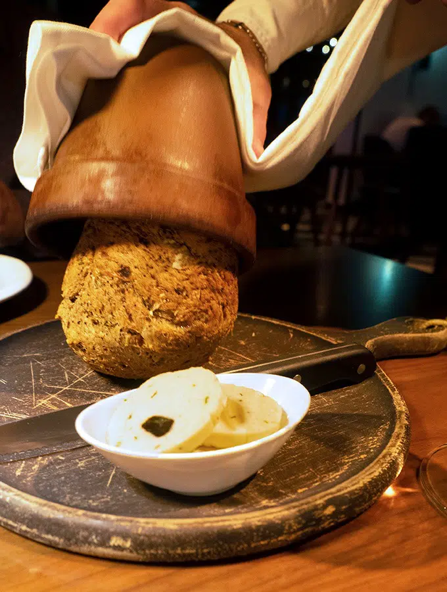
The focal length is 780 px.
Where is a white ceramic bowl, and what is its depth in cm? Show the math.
Position in the image: (200, 463)
Opposite edges: (105, 457), (302, 418)
Size in pixels = √((302 − 105)² + (457 − 418)²) = 201 px
Actual size ≈ 10.5 cm
Distance from the camera = focal length × actual size ÷ size in pixels = 780 × 10.5 ÷ 201 = 40.7 cm
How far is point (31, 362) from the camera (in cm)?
58.2
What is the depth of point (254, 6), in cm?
59.0
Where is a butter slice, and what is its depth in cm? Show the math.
Position in the image: (175, 410)
Opposite edges: (106, 439), (222, 390)
Size in pixels = √((222 − 106)² + (439 − 390)²) = 126 px
Actual size ≈ 6.6 cm
Distance from the camera = focal length × actual size ÷ size in pixels = 780 × 6.6 ÷ 126 = 40.9 cm
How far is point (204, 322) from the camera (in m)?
0.501
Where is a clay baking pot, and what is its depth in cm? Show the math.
Position in the image: (150, 154)
Opposite edges: (25, 225), (231, 108)
Size in pixels = √((231 − 25)² + (225 − 108)²) = 237 px
Actual size ≈ 14.7 cm
Distance from the camera = focal length × actual size ÷ size in pixels = 780 × 14.7 ÷ 237 = 48.4 cm
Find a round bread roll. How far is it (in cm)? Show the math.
Position in the image: (147, 298)
Opposite edges: (60, 303), (236, 291)
Size in pixels = √((236 − 60)² + (303 − 291)²) = 176 px
Actual size ≈ 11.3 cm
Distance from the camera = focal length × actual size ÷ size in pixels = 780 × 11.3 ÷ 176 = 50.1 cm
